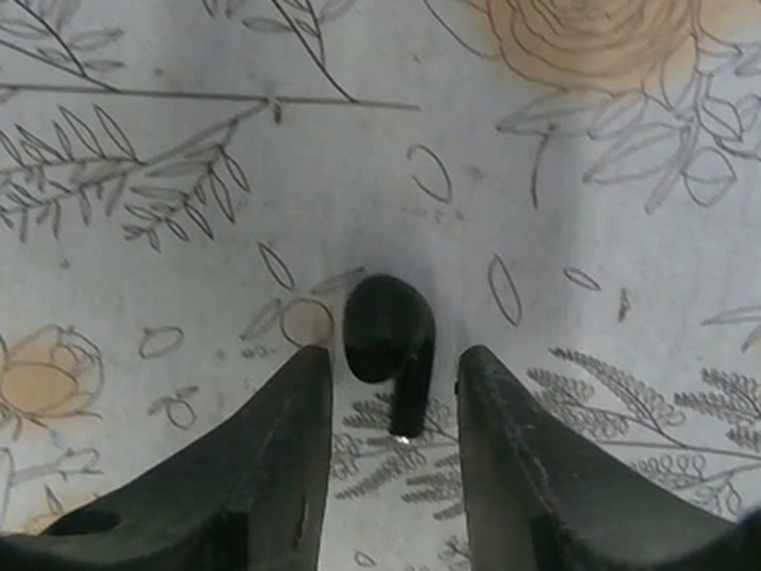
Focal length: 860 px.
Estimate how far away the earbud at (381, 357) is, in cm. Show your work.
Real size ≈ 1.5 cm
Edge pixels: (346, 357), (433, 357)
Size in pixels = 433 − 346 = 87 px
Distance from the camera = focal length × real size / size in pixels = 860 × 1.5 / 87 = 14.8 cm
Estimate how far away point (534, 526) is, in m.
0.073
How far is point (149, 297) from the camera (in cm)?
14.7
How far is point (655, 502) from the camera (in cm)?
8.0
